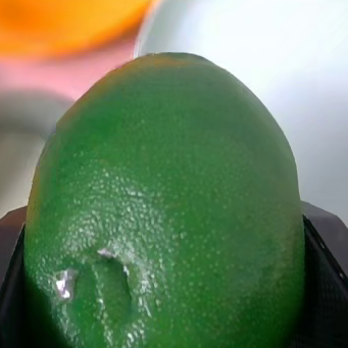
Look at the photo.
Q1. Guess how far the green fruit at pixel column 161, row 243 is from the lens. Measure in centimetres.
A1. 6.0 cm.

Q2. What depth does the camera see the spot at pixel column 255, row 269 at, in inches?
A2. 2.5 in.

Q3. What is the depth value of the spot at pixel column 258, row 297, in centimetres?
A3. 6.4 cm.

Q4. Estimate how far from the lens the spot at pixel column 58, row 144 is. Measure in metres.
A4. 0.071 m.

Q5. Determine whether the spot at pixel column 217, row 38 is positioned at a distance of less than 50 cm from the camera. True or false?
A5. True.

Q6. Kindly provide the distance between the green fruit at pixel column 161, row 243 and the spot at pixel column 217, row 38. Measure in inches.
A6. 6.4 in.

